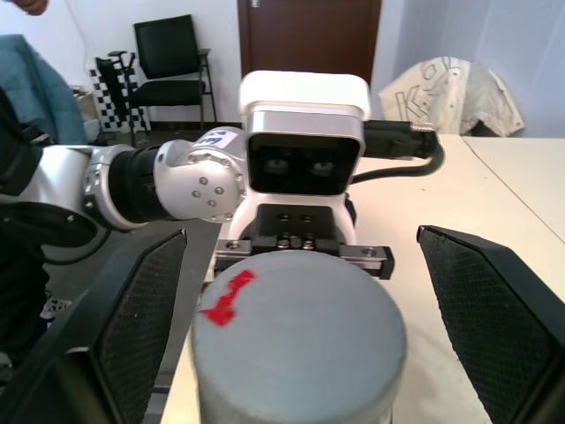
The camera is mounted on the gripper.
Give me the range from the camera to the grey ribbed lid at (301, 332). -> ~6.9 cm.
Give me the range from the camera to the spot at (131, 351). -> ~6.4 cm.
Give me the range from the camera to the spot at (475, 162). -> ~56.4 cm.
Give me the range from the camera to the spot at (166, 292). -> ~7.8 cm.
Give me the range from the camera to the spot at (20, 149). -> ~23.3 cm.
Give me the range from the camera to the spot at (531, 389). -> ~6.0 cm.
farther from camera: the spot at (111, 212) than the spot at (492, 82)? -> No.
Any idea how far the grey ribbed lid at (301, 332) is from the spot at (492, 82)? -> ~128.4 cm.
